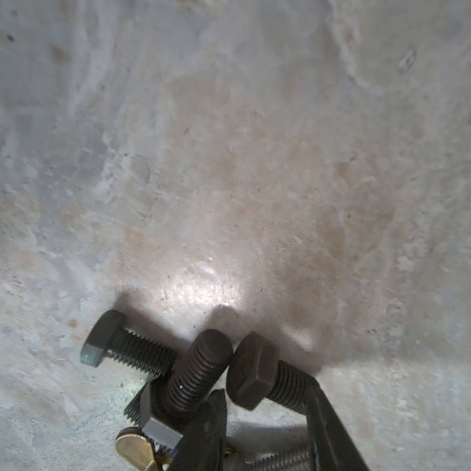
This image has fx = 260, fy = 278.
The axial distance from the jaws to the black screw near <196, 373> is 0.007 metres.
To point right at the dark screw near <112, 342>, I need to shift 0.056 metres left and 0.015 metres up.
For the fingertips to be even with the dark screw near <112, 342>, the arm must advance 0.014 metres.
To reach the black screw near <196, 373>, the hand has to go left.
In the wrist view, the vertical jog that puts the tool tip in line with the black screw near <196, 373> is 0.007 metres up.
